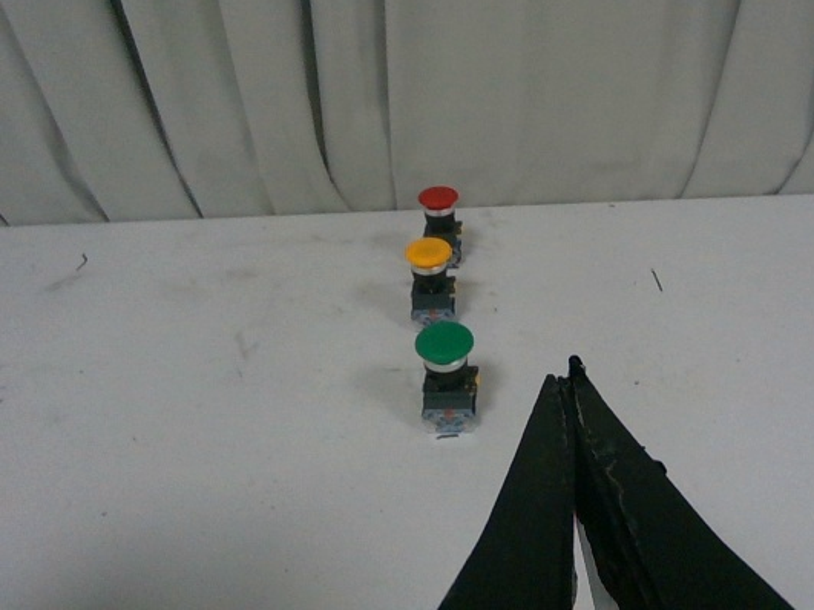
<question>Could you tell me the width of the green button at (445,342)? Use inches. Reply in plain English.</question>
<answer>The green button at (445,342) measures 1.4 in across.</answer>
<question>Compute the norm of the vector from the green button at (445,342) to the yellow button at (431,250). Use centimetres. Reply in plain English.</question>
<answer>The distance of the green button at (445,342) from the yellow button at (431,250) is about 11.5 cm.</answer>
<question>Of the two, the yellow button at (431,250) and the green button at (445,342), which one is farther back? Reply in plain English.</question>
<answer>Of the yellow button at (431,250) and the green button at (445,342), the one farther from the camera is the yellow button.</answer>
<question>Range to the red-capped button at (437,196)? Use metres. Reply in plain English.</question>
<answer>The range from the camera to the red-capped button at (437,196) is 0.572 m.</answer>
